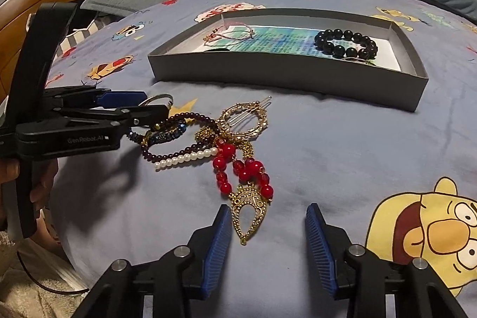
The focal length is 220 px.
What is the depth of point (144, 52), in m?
0.32
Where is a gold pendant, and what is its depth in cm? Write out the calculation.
Location: (247, 194)
Opposite edges: (241, 185), (255, 232)
Apparent size = √((255 - 241)² + (232 - 185)²) = 49 px
Actual size ≈ 3.1 cm
Depth = focal length × actual size / apparent size = 220 × 3.1 / 49 = 13.9 cm
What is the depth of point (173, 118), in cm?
18.5
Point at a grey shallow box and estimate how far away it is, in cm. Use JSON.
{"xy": [173, 62], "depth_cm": 20.3}
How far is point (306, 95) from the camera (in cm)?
17.8
